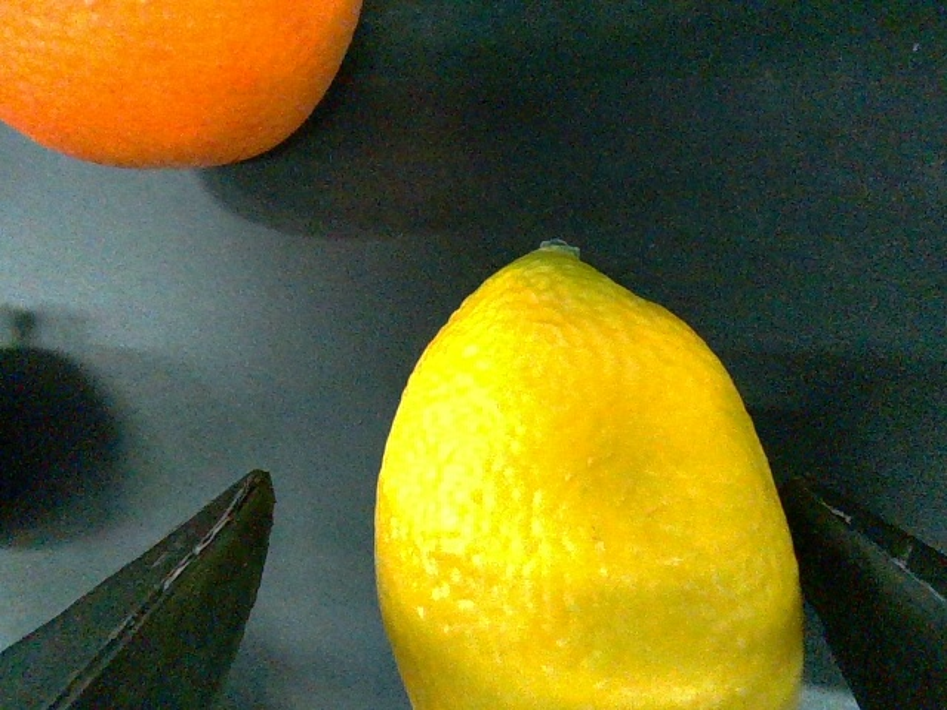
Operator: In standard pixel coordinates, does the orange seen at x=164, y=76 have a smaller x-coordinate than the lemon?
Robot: yes
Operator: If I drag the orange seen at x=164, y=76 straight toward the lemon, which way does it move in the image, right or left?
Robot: right
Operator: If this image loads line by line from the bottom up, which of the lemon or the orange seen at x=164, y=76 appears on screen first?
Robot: the lemon
